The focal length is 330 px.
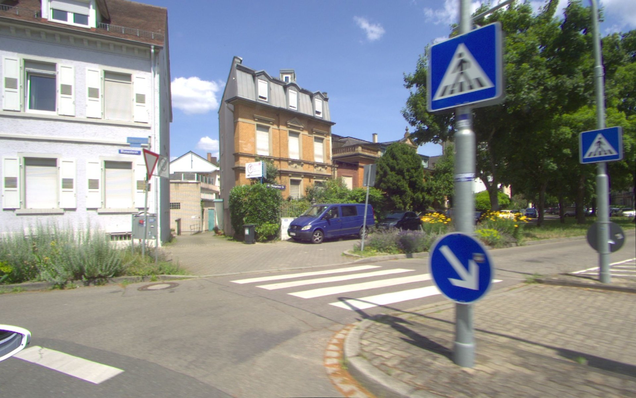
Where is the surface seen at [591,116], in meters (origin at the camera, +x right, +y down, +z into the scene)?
(14.60, -4.56, 17.40)

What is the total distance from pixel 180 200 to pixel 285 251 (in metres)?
29.1

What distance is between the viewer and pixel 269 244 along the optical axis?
1504 cm

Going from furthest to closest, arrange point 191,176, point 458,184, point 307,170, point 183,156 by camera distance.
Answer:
point 183,156 > point 191,176 > point 458,184 > point 307,170

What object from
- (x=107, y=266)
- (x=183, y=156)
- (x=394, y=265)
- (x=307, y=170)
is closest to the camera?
(x=107, y=266)

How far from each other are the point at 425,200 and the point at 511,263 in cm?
1713

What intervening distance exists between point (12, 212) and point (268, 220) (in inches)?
387

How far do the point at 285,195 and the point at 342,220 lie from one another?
4616 mm

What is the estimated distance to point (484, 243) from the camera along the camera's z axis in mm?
2796

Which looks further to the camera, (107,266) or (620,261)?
(620,261)

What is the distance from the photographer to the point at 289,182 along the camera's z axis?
2214 cm

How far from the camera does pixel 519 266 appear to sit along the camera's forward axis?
29.1 ft

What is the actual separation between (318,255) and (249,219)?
5500 mm

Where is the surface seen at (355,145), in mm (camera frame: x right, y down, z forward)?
(3217, -4860, 27806)

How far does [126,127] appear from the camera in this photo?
13754mm

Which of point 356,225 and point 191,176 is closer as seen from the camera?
point 356,225

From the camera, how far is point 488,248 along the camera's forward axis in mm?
2716

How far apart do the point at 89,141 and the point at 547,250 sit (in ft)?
59.9

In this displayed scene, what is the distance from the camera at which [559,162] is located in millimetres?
21651

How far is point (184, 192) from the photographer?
123 ft

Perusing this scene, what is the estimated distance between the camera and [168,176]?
935 centimetres

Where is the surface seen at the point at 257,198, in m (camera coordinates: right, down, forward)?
(-2.98, -0.29, 15.99)

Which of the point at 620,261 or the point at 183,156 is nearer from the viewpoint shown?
the point at 620,261
